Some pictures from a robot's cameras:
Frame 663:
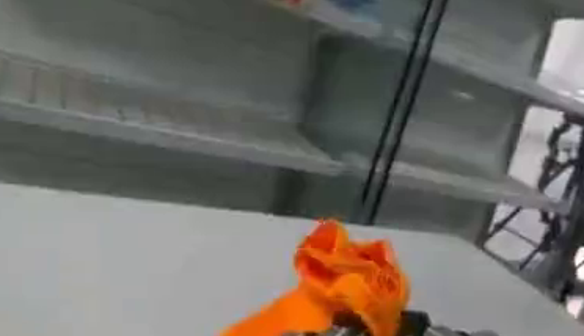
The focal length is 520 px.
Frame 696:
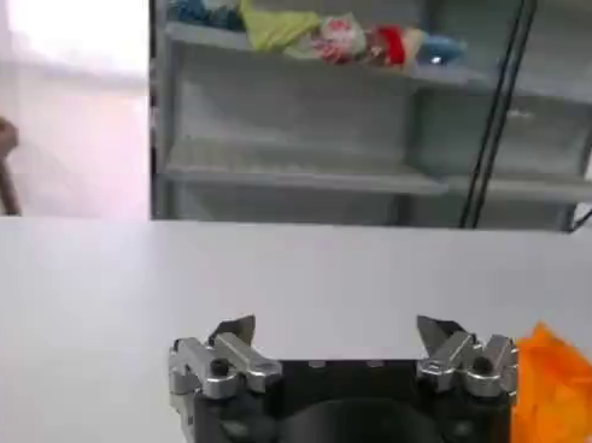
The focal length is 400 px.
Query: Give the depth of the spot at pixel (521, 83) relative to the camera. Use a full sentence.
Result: In camera coordinates, the spot at pixel (521, 83) has a depth of 117 cm.
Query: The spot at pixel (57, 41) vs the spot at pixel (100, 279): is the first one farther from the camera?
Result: yes
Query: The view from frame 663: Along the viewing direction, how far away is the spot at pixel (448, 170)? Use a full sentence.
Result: Measured from the camera, the spot at pixel (448, 170) is 169 cm away.
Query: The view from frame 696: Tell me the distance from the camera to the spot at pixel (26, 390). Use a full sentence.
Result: The photo places the spot at pixel (26, 390) at a depth of 28 cm.
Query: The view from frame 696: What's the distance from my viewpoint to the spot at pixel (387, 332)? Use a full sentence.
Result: In camera coordinates, the spot at pixel (387, 332) has a depth of 39 cm.
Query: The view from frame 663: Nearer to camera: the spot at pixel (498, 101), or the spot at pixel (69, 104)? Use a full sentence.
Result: Weighing the spot at pixel (498, 101) against the spot at pixel (69, 104) for camera distance, the nearer is the spot at pixel (69, 104).
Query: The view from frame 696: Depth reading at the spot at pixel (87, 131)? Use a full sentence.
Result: The z-distance from the camera to the spot at pixel (87, 131) is 160 cm.
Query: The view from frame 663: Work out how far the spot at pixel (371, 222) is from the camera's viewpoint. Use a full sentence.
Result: The camera sees the spot at pixel (371, 222) at a depth of 132 cm.
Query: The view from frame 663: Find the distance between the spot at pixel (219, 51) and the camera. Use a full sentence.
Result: The spot at pixel (219, 51) is at a depth of 152 cm.
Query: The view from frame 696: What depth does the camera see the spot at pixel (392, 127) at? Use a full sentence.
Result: From where the picture was taken, the spot at pixel (392, 127) is about 160 cm away.
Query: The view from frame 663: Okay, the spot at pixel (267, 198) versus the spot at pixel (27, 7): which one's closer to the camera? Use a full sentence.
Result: Between the spot at pixel (267, 198) and the spot at pixel (27, 7), the one that comes first in depth is the spot at pixel (27, 7).
